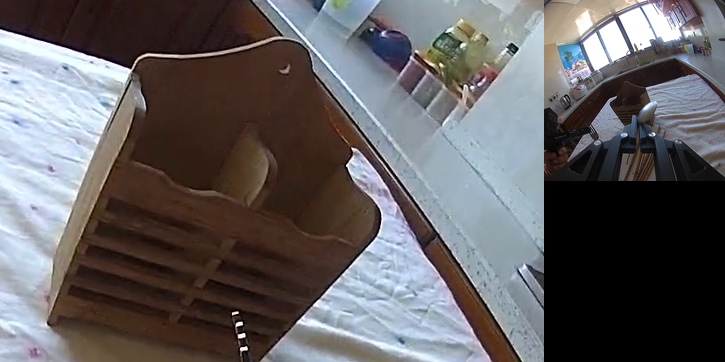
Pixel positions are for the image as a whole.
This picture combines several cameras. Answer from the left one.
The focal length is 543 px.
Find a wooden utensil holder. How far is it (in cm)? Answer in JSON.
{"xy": [218, 211], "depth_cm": 25.7}
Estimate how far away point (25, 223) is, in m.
0.33
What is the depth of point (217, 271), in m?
0.29
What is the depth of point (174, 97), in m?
0.28
